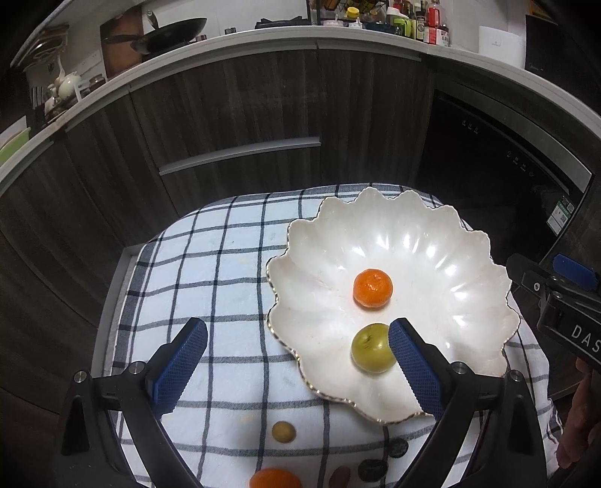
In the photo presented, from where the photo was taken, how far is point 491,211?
465 millimetres

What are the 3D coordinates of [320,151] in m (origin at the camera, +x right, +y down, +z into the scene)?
(0.083, -0.368, 0.752)

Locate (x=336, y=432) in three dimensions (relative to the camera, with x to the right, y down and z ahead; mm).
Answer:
(39, 173, 175)

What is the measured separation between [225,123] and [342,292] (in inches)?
25.46

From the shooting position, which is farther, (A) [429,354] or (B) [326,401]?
(B) [326,401]

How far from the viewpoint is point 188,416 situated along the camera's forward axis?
0.184 meters

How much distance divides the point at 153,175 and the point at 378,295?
0.847 metres

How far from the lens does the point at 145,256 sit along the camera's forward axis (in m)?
0.329

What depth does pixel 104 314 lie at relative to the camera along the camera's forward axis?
0.712 metres

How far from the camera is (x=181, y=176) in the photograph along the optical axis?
732 mm

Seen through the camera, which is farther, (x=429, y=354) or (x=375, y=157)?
(x=375, y=157)

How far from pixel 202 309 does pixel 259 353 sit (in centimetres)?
9.5

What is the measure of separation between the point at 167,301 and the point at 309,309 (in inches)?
7.67

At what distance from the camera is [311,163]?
2.574ft

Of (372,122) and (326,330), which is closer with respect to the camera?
(326,330)

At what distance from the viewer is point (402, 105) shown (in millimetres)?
622

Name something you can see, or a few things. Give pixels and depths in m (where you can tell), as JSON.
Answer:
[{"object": "black appliance", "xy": [488, 150]}, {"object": "green fruit", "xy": [372, 353], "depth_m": 0.183}, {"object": "orange mandarin", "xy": [373, 288], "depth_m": 0.235}, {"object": "small brown fruit", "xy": [284, 432], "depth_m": 0.167}, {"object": "white scalloped bowl", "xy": [451, 248], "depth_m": 0.264}, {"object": "checked cloth", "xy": [218, 270], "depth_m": 0.309}]

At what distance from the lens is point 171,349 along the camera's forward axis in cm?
7.6
